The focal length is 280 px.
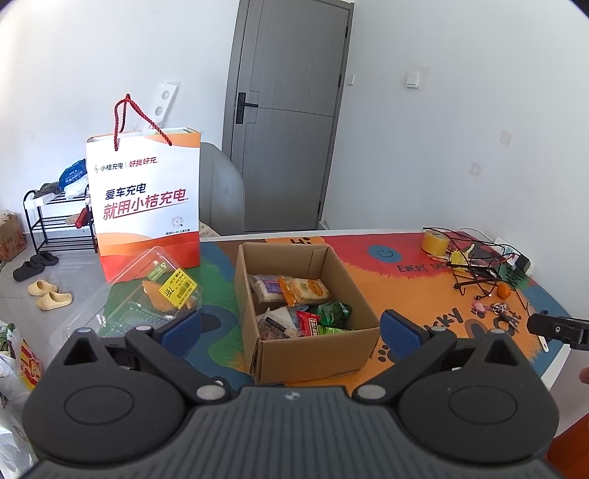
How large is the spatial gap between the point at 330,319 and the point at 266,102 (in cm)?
183.4

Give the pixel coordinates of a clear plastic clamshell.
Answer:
(147, 294)

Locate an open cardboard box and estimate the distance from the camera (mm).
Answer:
(305, 353), 293 mm

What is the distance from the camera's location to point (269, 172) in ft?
6.796

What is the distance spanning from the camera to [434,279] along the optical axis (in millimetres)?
606

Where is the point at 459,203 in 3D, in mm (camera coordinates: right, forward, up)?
(735, 1026, 189)

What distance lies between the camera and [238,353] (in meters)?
0.369

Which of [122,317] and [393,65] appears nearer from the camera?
[122,317]

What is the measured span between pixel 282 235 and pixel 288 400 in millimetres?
652

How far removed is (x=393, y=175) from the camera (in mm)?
1451

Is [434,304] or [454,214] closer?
[434,304]

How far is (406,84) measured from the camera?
1.217m

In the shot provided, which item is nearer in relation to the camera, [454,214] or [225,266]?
[225,266]

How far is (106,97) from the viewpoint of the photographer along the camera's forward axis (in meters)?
1.354

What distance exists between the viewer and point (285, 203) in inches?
88.51

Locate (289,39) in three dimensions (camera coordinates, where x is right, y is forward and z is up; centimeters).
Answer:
(-1.0, 157.6, 150.6)

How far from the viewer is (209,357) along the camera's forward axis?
0.352m

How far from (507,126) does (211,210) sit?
122.6 centimetres

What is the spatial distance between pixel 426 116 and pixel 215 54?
1.415 m
